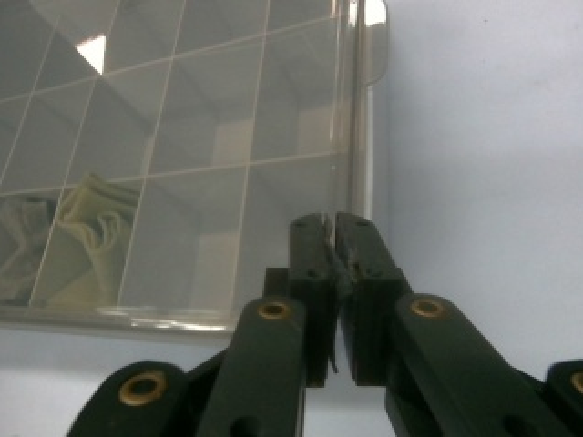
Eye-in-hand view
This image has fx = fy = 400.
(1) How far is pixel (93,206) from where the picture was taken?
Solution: Depth: 0.213 m.
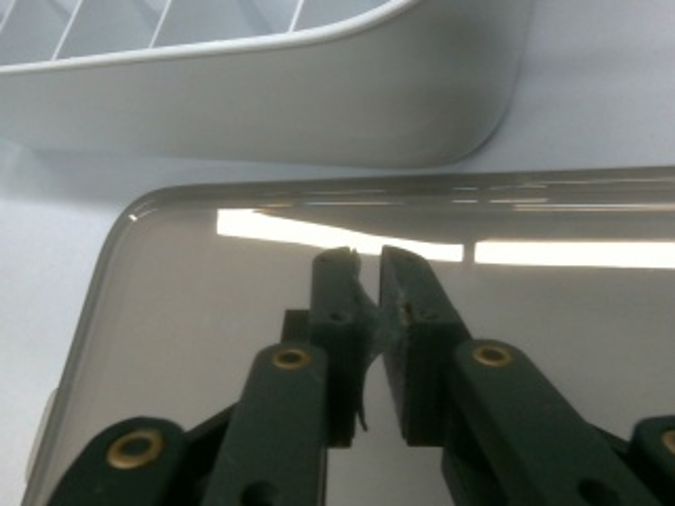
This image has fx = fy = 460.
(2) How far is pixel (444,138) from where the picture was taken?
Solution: Depth: 0.151 m.
